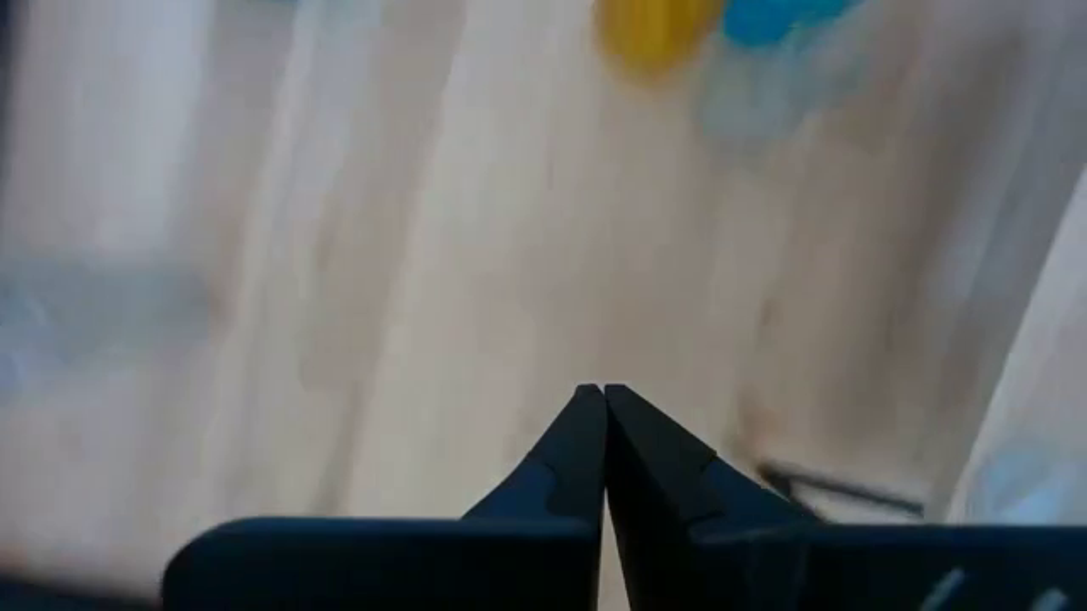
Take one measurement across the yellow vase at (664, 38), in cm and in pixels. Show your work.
Real size ≈ 6.4 cm
Edges: (600, 38), (702, 38)
Size in the image = 702 - 600 = 102 px
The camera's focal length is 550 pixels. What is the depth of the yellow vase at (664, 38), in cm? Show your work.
Distance from the camera = focal length * real size / size in the image = 550 * 6.4 / 102 = 34.5 cm
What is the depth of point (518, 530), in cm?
3.5
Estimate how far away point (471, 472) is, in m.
0.36
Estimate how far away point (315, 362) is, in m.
0.35
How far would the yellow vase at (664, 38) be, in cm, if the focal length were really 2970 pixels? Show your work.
Distance from the camera = focal length * real size / size in the image = 2970 * 6.4 / 102 = 186.4 cm
